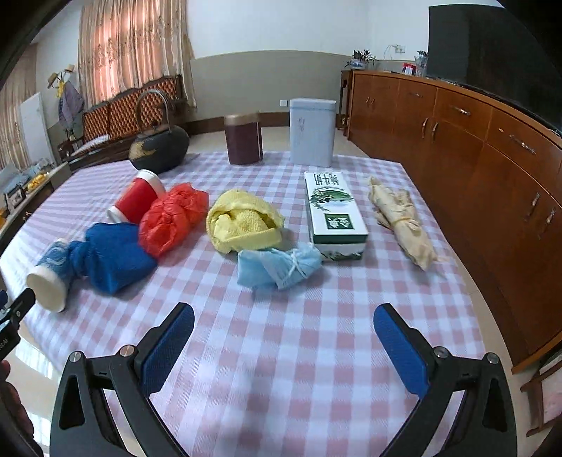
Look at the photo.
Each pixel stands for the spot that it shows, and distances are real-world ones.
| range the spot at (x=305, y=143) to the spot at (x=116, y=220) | 13 inches. |
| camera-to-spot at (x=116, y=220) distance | 9 inches. |
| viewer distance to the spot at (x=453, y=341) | 5 inches. |
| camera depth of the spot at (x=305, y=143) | 14 inches. |
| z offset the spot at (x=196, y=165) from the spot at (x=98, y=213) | 4 inches. |
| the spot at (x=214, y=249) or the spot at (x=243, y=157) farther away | The spot at (x=243, y=157). |
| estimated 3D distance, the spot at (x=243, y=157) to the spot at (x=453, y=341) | 17 inches. |
